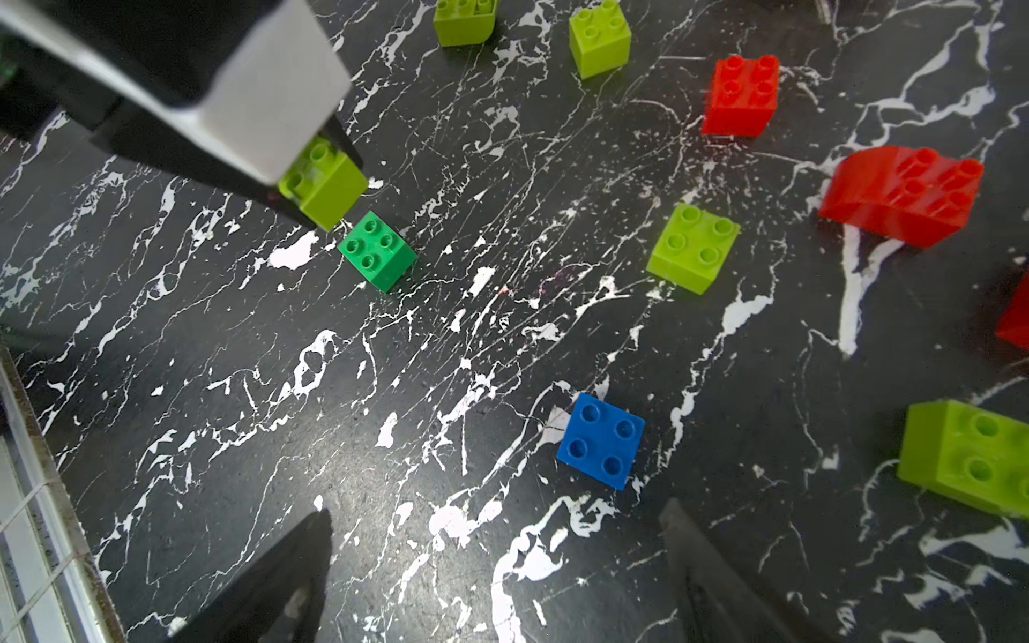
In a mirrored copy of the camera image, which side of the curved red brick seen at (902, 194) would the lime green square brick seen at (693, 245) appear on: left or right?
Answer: right
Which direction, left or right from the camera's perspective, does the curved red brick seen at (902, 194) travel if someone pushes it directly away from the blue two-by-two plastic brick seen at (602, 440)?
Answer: right
